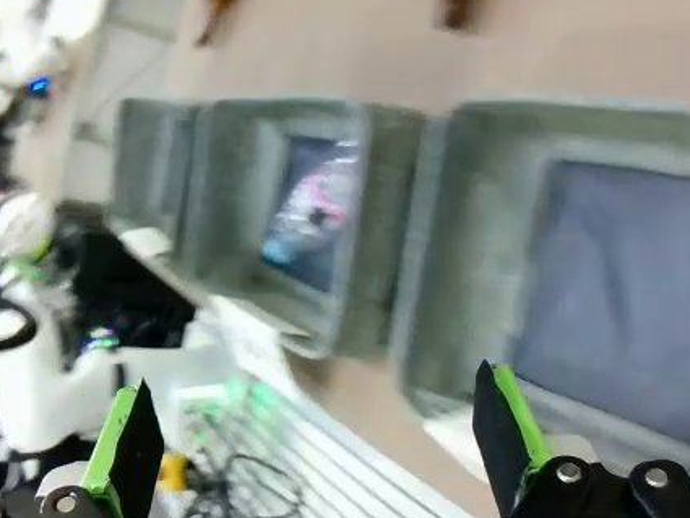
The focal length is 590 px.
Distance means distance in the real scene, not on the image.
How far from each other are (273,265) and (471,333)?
315 millimetres

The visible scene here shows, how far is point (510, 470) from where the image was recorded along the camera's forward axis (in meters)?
0.122

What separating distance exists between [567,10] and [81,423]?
2.937 ft

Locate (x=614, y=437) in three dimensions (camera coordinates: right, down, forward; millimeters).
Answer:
(183, 119, 358)

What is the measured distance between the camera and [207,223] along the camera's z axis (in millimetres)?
683

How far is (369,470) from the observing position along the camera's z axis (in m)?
0.737

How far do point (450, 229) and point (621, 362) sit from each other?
0.154 meters

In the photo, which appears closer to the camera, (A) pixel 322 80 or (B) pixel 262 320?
(B) pixel 262 320

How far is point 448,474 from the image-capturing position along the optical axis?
474 mm

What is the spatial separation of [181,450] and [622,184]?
3.075 ft

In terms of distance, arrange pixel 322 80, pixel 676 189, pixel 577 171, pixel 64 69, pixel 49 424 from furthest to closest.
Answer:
pixel 64 69, pixel 49 424, pixel 322 80, pixel 577 171, pixel 676 189

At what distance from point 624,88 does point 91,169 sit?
2.060 meters

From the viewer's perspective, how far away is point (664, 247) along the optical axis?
1.156 ft

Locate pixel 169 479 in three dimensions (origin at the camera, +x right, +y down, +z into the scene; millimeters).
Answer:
(-336, 433, 1061)

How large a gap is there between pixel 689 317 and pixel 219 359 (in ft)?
2.782

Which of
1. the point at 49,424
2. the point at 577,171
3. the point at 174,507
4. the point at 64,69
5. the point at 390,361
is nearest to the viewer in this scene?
the point at 577,171

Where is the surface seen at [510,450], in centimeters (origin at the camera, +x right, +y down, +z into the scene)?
(3.8, 4.3, 12.4)

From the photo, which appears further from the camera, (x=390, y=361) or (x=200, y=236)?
(x=200, y=236)

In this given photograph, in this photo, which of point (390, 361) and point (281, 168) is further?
point (281, 168)

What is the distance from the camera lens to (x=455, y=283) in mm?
436

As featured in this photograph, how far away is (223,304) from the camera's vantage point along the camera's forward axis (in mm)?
619

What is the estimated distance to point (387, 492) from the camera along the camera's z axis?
2.327 ft

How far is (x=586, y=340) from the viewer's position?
393 millimetres
